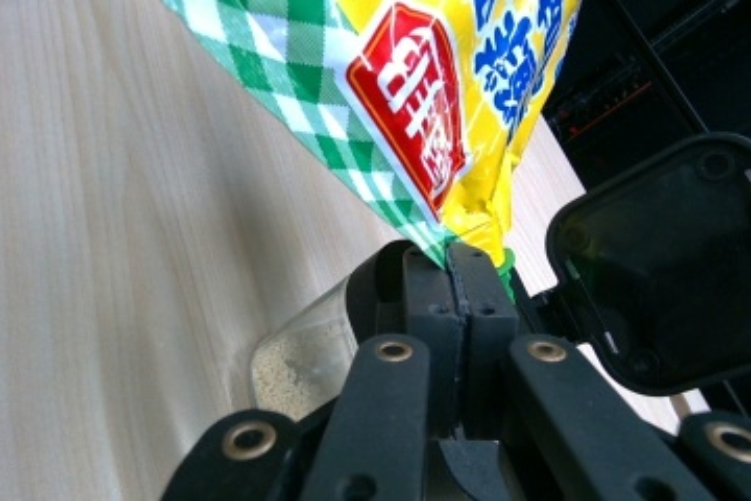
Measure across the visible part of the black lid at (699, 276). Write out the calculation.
Real size ≈ 7.4 cm
Edges: (659, 154), (732, 372)
Size in the image = √((732 - 659)² + (372 - 154)²) = 230 px
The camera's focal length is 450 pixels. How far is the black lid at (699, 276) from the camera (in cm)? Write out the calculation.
Distance = focal length · real size / size in the image = 450 · 7.4 / 230 = 14.5 cm
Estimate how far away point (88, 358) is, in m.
0.139
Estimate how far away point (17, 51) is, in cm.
17.0
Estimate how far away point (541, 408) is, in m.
0.061
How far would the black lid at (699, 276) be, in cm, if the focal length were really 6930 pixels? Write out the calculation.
Distance = focal length · real size / size in the image = 6930 · 7.4 / 230 = 223.0 cm
